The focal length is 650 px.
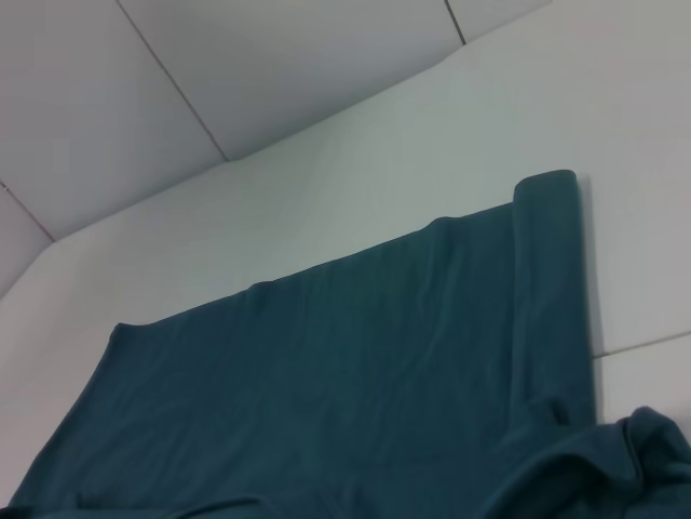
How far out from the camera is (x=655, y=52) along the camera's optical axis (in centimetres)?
58.1

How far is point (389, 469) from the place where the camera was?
36.0 cm

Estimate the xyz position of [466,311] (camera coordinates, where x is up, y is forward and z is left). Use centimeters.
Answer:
(-3.3, 43.0, -7.6)

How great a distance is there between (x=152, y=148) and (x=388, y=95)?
0.386 metres

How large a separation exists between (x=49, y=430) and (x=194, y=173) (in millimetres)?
506

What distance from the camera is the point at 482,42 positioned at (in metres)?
0.822

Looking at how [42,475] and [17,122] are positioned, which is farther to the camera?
[17,122]

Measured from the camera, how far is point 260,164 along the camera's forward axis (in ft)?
2.993

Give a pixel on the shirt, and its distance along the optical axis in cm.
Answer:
(356, 356), 45.6 cm

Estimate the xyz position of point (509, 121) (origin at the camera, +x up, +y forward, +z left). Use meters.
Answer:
(0.132, 0.621, -0.148)

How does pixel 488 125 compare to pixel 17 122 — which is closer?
pixel 488 125

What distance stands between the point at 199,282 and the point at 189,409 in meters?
0.215

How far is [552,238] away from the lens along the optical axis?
44.2 cm

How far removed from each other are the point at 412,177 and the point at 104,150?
60.1 cm

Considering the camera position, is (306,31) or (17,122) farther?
(17,122)

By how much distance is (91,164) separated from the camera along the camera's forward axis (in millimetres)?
1049

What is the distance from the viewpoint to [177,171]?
102.7cm

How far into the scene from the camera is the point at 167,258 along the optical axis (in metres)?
0.812
